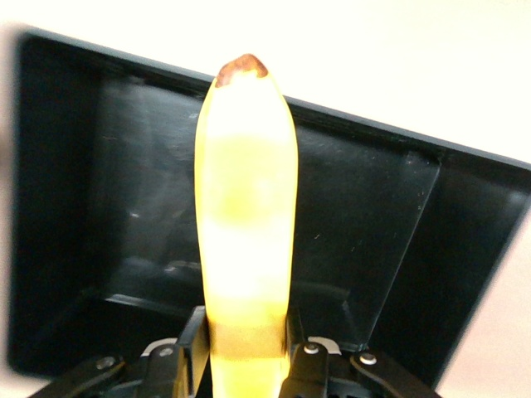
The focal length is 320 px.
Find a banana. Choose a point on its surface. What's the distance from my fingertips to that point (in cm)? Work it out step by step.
Where the fingertips would meet: pixel (247, 324), depth ≈ 16.4 cm
Banana: pixel (246, 141), depth ≈ 10.0 cm
Ahead = object depth - fingertip depth = 10.0 - 16.4 = -6.4 cm
Right of the fingertips ≈ 0.4 cm
Down from the fingertips ≈ -8.1 cm
Total distance = √(ahead² + right² + down²) = √((-6.4)² + 0.4² + (-8.1)²) = 10.3 cm
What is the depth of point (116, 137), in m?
0.288
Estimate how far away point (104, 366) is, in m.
0.105
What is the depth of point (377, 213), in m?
0.312
